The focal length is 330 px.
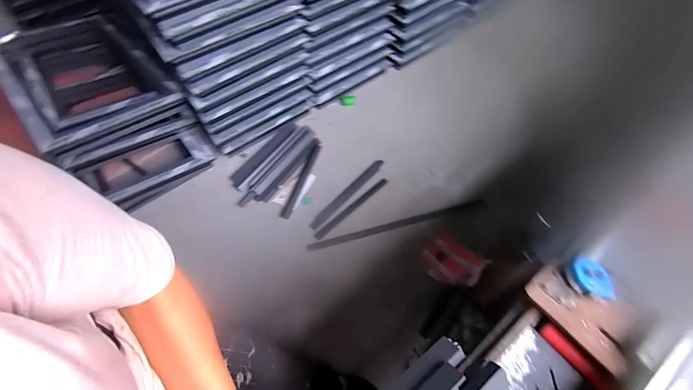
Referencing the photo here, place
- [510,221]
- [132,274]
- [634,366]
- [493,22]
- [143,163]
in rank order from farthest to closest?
[493,22], [143,163], [510,221], [634,366], [132,274]

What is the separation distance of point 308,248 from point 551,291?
100.6 cm

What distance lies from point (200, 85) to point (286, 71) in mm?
380

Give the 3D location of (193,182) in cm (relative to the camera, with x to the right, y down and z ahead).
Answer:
(-70.4, -5.8, 153.2)

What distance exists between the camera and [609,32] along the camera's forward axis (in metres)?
1.45

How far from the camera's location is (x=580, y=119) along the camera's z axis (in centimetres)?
140.7

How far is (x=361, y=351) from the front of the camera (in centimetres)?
120.5

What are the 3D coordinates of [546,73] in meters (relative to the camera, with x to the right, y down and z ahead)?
(0.948, -0.577, 1.574)

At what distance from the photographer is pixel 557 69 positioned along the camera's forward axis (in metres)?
1.57

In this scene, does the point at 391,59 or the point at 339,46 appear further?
the point at 391,59

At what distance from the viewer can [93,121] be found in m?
1.35

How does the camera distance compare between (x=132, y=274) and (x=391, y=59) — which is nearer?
(x=132, y=274)

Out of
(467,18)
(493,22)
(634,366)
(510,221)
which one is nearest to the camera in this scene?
(634,366)

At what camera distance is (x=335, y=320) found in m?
1.30

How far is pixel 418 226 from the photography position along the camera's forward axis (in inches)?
58.39

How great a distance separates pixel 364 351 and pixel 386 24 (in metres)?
1.56

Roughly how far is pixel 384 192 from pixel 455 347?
112.1 cm

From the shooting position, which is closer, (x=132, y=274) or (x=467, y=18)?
(x=132, y=274)

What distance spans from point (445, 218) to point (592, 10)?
1.16 meters

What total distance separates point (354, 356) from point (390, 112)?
1212 millimetres

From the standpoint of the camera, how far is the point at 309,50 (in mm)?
1519

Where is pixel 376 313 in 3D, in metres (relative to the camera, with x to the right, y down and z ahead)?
(0.117, 0.466, 1.304)

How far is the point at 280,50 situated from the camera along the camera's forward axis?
1.38 meters
